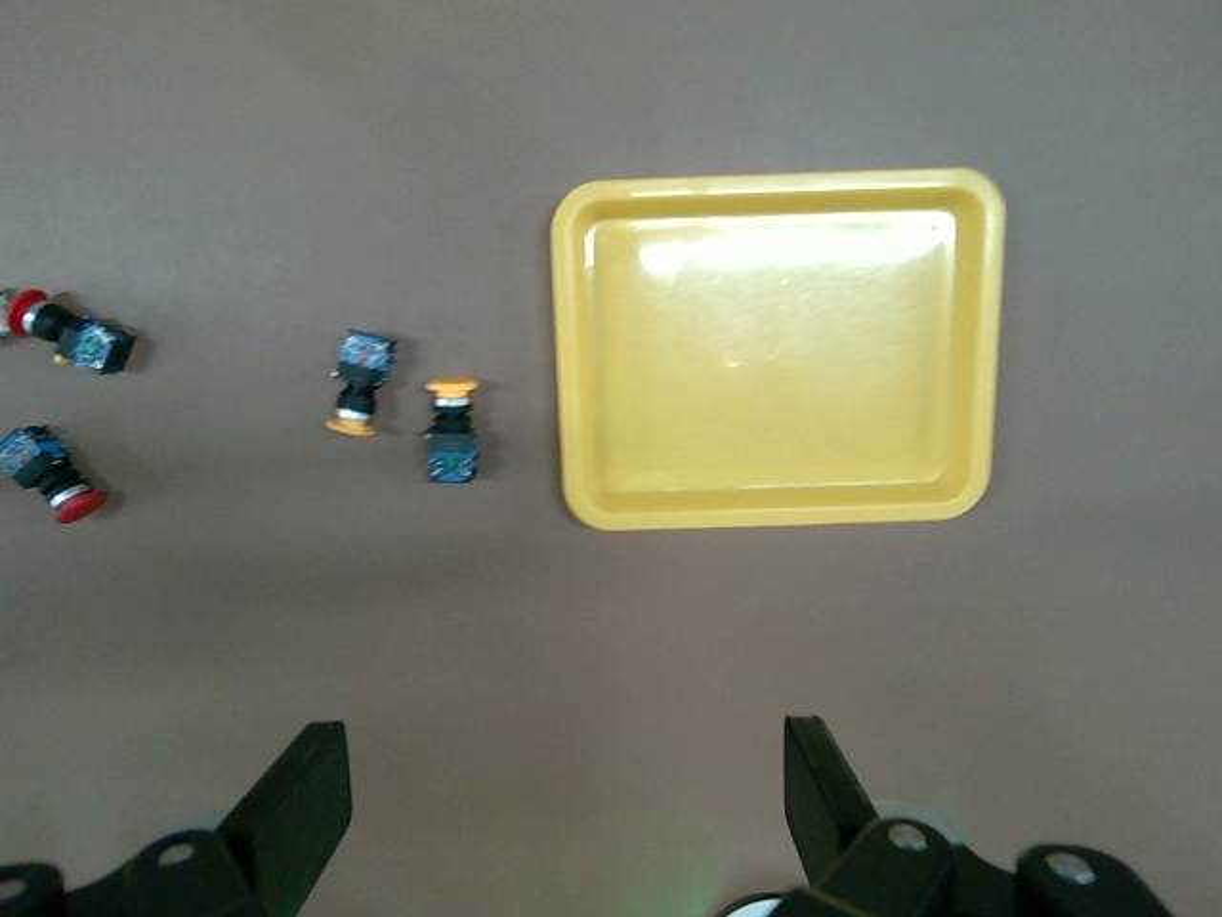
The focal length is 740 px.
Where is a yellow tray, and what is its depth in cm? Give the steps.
Position in the image: (778, 339)
Endpoints: (558, 357), (995, 342)
Size in the image = √((995 − 558)² + (357 − 342)²) = 437 px
Real size ≈ 33.5 cm
Distance from the camera = focal length × real size / size in the image = 740 × 33.5 / 437 = 56.7 cm
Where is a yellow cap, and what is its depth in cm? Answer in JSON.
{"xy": [451, 386], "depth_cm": 56.8}
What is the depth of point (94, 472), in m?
0.616
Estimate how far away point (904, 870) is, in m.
0.097
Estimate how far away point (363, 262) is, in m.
0.580
